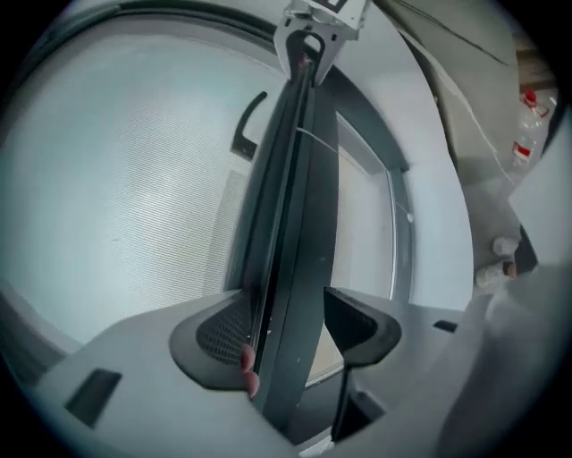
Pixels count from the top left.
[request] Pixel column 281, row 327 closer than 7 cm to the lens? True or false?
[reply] False
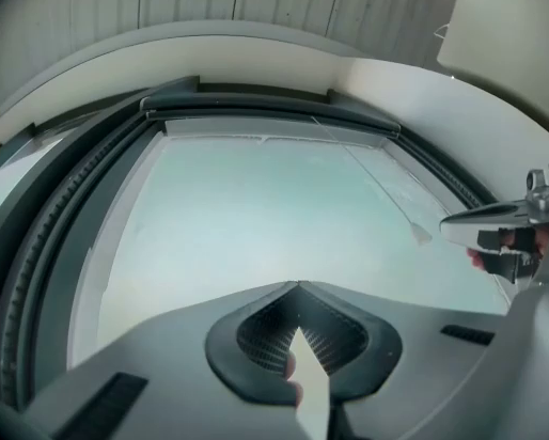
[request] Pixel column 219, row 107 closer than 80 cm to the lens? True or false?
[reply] True
